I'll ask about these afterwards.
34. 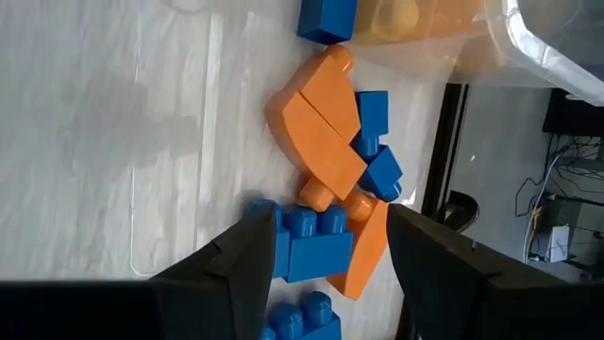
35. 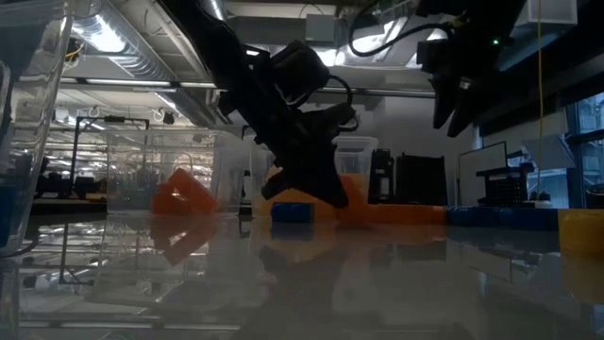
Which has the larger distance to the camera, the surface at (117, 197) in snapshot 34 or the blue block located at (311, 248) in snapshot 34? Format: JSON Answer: {"result": "blue block located at (311, 248) in snapshot 34"}
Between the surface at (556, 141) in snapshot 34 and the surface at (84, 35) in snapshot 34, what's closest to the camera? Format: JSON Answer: {"result": "surface at (84, 35) in snapshot 34"}
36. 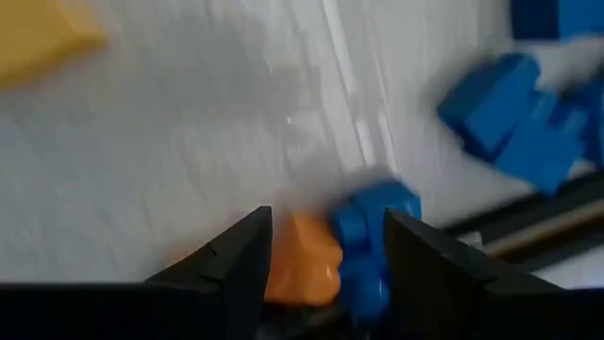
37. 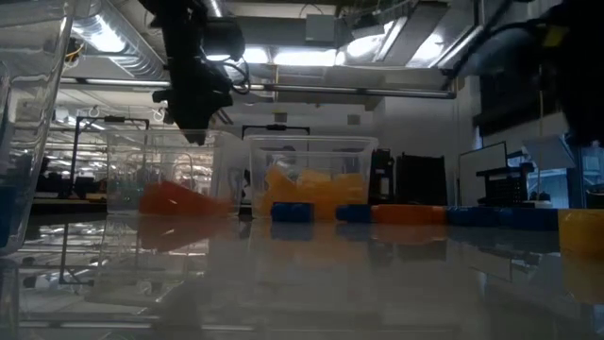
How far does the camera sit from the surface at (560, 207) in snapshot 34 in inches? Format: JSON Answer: {"result_in": 94.0}
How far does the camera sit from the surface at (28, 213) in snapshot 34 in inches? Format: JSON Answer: {"result_in": 7.1}
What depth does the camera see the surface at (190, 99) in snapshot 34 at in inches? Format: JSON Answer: {"result_in": 8.5}
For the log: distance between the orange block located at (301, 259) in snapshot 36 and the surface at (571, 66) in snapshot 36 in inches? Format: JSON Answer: {"result_in": 9.3}
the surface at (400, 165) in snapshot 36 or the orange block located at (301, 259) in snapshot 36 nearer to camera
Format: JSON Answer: {"result": "orange block located at (301, 259) in snapshot 36"}
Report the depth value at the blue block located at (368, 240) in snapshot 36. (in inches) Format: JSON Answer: {"result_in": 8.1}
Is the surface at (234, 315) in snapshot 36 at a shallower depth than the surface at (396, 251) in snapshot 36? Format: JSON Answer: {"result": true}
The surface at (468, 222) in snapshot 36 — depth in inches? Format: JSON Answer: {"result_in": 9.9}
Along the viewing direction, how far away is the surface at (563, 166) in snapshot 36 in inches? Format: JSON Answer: {"result_in": 8.3}
